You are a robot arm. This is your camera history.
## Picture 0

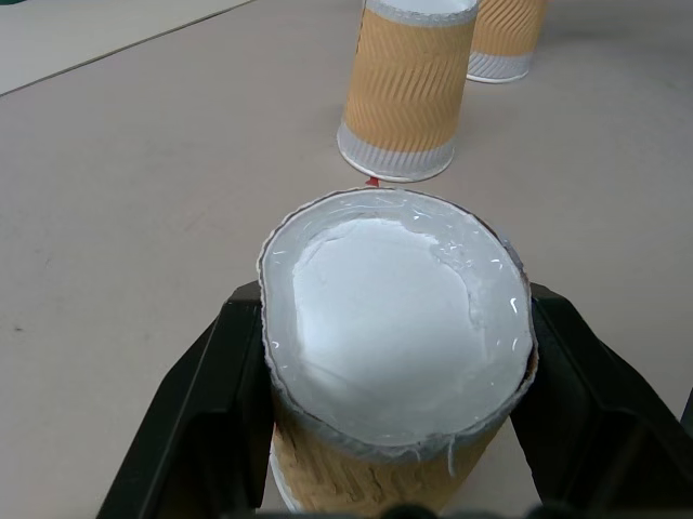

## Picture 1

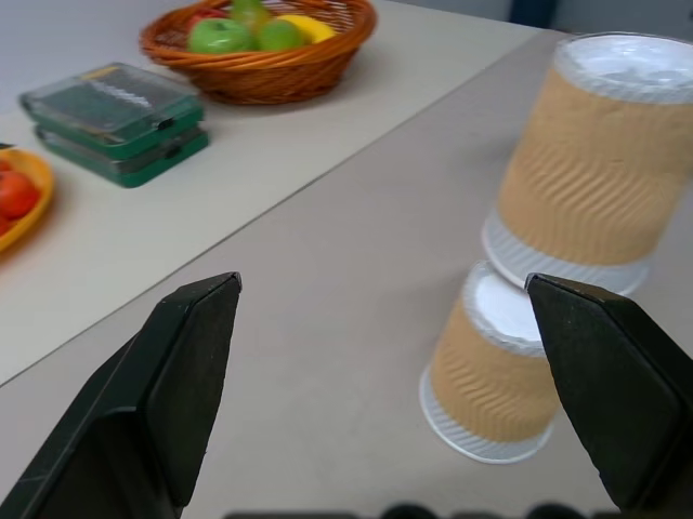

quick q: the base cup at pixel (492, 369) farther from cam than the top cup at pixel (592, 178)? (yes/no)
yes
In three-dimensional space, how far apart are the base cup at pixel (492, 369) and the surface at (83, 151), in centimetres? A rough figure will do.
40 centimetres
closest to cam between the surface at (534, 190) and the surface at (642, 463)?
the surface at (642, 463)
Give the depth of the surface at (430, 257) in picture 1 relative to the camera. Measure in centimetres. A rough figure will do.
31 centimetres
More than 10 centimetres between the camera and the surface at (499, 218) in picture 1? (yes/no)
yes
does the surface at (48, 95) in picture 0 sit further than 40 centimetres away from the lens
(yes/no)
no
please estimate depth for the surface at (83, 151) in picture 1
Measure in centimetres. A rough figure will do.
39 centimetres
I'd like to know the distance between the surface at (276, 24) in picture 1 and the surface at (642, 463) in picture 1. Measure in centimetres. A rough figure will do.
56 centimetres
